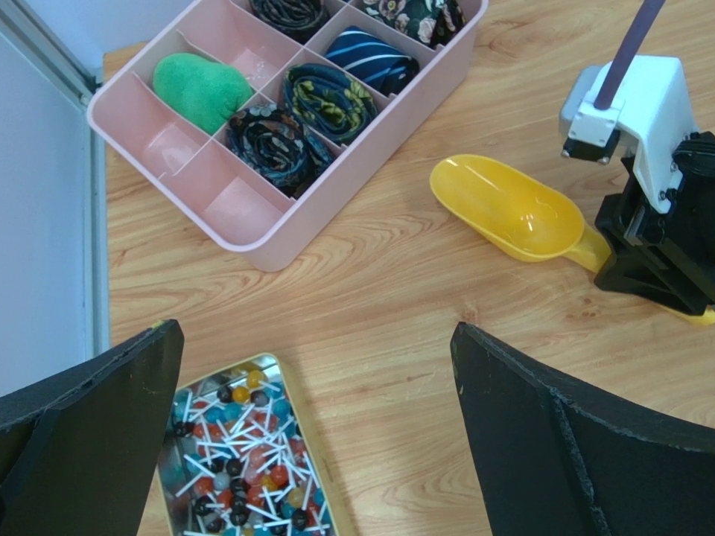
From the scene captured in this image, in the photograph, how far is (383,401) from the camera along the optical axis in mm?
391

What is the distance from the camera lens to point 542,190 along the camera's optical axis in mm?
390

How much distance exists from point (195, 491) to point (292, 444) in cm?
8.5

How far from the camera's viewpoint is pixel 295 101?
0.428m

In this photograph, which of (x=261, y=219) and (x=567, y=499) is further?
(x=261, y=219)

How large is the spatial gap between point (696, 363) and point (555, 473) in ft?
1.186

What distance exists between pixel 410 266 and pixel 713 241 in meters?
0.211

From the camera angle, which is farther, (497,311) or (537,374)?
(497,311)

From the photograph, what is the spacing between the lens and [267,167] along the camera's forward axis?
1.348 feet

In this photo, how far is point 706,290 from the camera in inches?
11.70

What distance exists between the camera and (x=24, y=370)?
39.5cm

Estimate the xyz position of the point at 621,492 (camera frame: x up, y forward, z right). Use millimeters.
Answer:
(-31, 68, 36)

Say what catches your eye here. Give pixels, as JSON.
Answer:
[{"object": "thin purple cable", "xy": [632, 39]}]

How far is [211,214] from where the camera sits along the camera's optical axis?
1.512ft

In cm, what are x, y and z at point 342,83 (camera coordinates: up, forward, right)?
(16.0, 42.1, -1.3)

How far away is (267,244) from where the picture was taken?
0.365 metres

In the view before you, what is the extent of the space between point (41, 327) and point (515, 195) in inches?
17.24

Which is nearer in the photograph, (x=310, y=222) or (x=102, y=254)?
(x=310, y=222)
